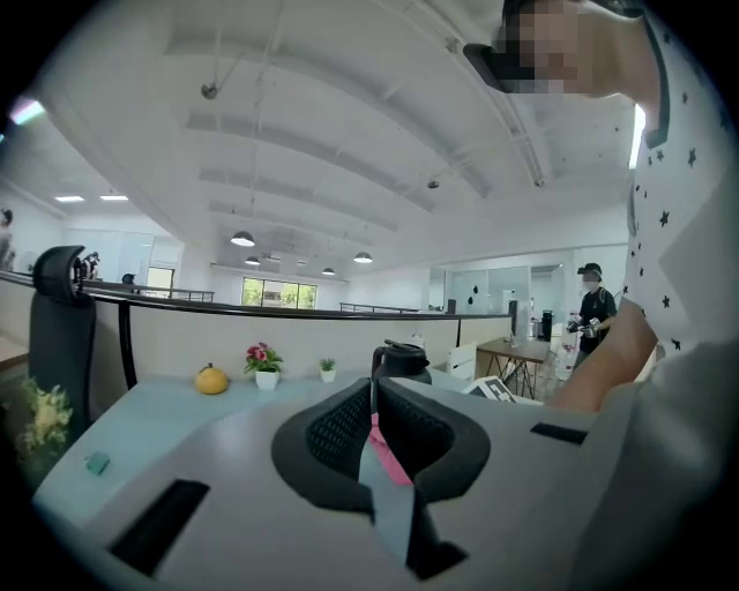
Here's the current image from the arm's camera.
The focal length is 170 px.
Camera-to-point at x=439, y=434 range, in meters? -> ~0.06 metres
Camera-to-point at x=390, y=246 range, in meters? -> ~5.50 metres
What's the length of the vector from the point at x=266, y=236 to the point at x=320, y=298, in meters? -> ~2.68 metres
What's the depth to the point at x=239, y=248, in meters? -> ~4.93 metres
